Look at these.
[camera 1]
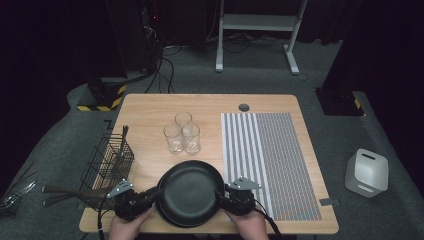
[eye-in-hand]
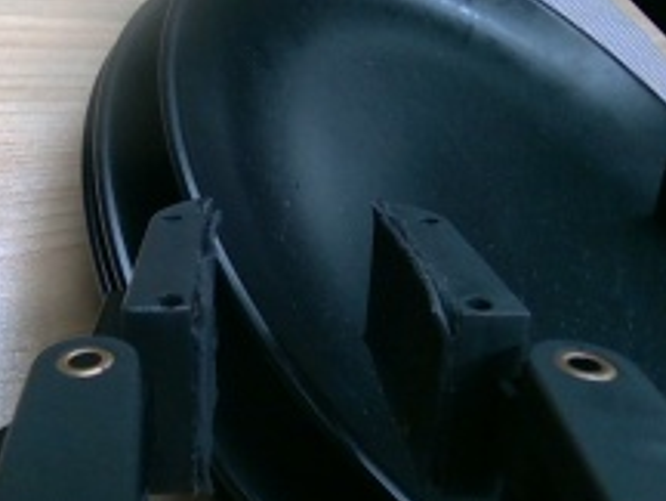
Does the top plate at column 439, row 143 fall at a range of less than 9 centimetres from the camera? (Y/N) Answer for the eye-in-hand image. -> N.
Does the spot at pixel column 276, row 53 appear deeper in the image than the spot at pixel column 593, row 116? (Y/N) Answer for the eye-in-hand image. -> N.
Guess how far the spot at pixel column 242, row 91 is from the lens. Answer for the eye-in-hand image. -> Roughly 16.3 centimetres.
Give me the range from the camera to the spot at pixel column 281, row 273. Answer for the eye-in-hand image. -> Roughly 13.7 centimetres.
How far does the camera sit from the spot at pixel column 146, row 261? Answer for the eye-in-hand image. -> Roughly 8.0 centimetres.
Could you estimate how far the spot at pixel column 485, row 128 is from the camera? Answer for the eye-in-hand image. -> Roughly 22.8 centimetres.
